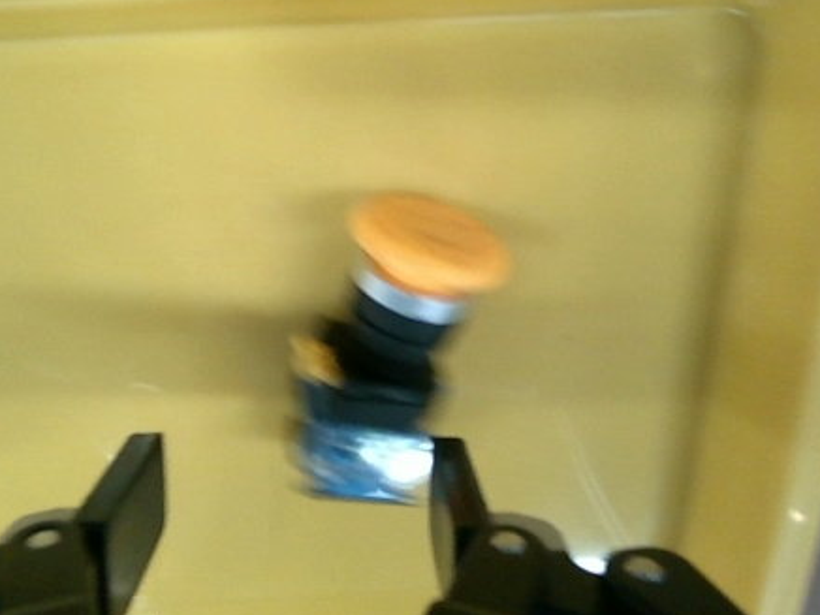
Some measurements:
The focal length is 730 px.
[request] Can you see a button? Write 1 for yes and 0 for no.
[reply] 1
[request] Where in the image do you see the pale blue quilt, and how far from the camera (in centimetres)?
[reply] Not in this picture
